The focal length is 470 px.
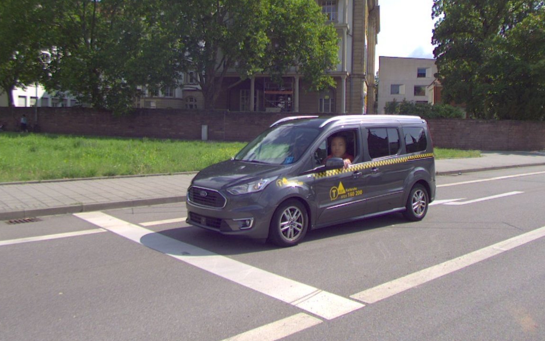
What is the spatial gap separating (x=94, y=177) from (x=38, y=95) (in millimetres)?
66456

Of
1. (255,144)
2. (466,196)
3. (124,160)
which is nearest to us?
(255,144)

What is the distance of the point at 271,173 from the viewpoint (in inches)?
247

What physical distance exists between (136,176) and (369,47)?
48789 mm

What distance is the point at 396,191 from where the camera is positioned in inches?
307

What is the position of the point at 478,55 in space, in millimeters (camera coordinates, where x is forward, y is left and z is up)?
(43234, -19070, 10290)

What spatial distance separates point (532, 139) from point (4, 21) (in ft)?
134

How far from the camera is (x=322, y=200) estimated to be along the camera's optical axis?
667cm

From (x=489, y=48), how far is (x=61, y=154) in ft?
125

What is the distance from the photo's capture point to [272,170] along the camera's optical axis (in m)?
6.31

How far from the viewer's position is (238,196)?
607 cm

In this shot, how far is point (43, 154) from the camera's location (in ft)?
50.2

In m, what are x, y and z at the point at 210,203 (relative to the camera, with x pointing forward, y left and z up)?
(6.35, 0.84, -0.42)

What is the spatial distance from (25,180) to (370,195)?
7.92 m

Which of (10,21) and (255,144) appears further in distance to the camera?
(10,21)

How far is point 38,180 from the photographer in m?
10.8

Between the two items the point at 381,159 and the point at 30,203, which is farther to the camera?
the point at 30,203

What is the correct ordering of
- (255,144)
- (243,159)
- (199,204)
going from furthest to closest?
(255,144), (243,159), (199,204)

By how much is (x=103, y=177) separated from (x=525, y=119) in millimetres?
34878

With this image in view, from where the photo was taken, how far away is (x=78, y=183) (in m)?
10.8

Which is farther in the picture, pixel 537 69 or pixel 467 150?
pixel 537 69

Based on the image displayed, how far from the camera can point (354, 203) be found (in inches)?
279

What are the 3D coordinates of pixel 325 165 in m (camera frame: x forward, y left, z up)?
(6.66, -0.75, 0.08)
